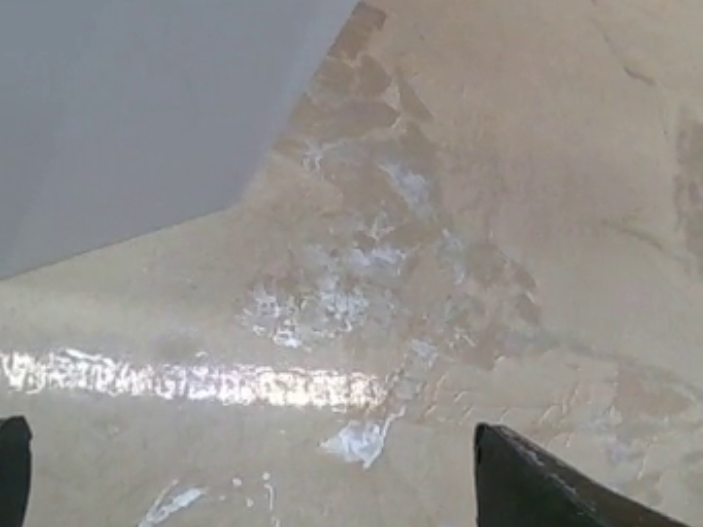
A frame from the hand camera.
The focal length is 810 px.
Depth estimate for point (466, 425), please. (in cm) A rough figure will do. 29 cm
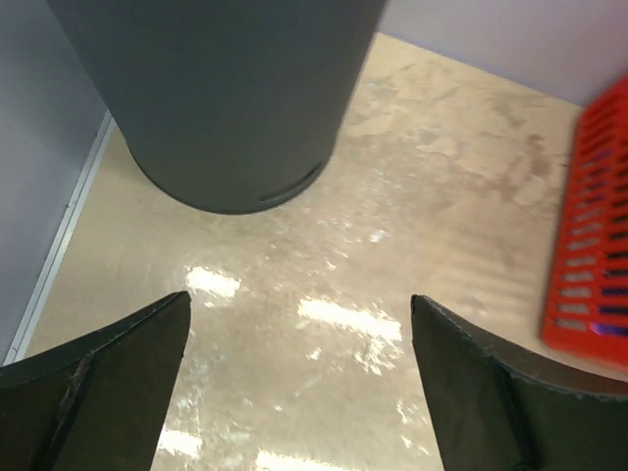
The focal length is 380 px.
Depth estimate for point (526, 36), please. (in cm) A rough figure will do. 35 cm
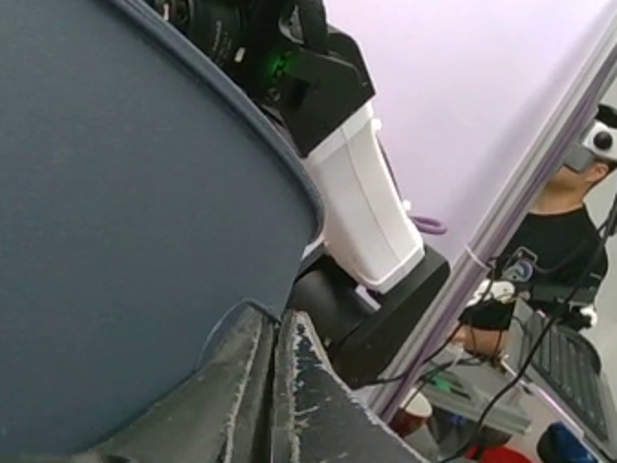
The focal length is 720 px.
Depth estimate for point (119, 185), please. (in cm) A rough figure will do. 11 cm
